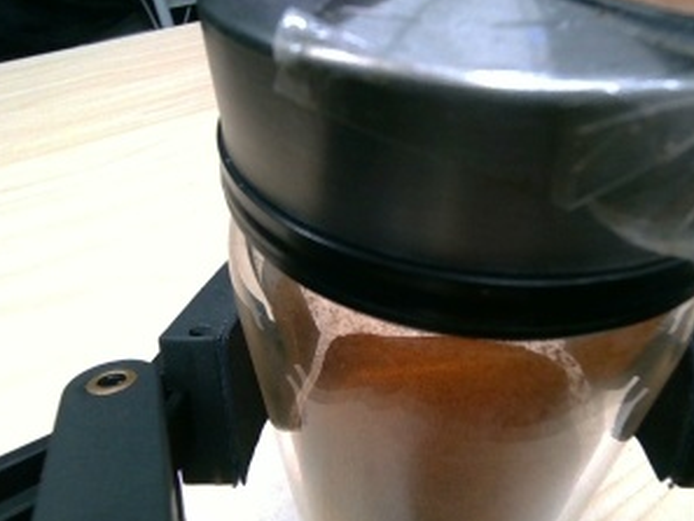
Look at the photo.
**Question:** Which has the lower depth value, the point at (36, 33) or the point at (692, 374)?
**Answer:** That's the point at (692, 374).

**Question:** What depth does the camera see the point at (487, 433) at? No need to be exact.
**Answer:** Estimated at 60mm.

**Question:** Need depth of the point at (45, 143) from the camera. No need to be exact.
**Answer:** It's about 354mm away.

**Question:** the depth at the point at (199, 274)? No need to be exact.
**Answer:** It's 236mm away.

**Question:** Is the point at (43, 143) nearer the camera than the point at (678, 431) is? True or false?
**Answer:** false

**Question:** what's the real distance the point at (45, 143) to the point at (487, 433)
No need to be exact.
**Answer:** Approximately 378mm.

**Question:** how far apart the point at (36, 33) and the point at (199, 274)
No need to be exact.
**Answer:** That's roughly 1865mm.

